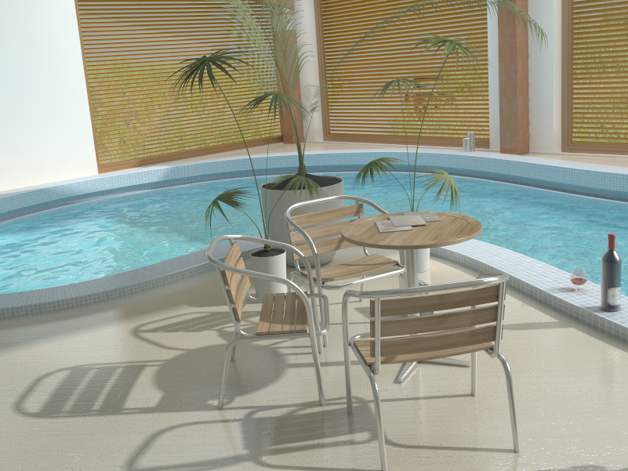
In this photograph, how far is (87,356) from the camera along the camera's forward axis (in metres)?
4.04

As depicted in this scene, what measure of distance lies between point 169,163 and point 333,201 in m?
7.54

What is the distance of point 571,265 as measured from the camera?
5883mm

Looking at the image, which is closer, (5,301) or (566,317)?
(566,317)

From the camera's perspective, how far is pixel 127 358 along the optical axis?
397 centimetres

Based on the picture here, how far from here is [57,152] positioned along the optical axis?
10.9 metres

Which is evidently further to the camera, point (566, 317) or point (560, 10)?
point (560, 10)

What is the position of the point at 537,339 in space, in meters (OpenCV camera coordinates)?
(1.21, 0.56, 3.84)

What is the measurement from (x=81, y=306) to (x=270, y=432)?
238 cm

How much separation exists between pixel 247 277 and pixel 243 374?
0.50 m

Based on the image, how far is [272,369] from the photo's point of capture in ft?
12.1

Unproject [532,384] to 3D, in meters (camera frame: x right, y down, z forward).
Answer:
(1.03, 0.70, 3.35)

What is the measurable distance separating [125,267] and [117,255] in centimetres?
55

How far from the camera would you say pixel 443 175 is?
15.8ft

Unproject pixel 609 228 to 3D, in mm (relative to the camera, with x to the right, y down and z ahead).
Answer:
(2899, -72, 6921)

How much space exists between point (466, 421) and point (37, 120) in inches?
369

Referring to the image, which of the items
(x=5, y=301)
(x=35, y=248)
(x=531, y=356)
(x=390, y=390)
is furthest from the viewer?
(x=35, y=248)

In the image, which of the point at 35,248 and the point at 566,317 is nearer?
the point at 566,317

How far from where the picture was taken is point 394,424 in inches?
121

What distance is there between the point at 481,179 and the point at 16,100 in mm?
6999

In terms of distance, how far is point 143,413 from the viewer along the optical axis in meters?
3.32

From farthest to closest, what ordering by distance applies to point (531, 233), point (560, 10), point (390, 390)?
point (560, 10) → point (531, 233) → point (390, 390)

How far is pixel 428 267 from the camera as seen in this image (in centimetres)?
517
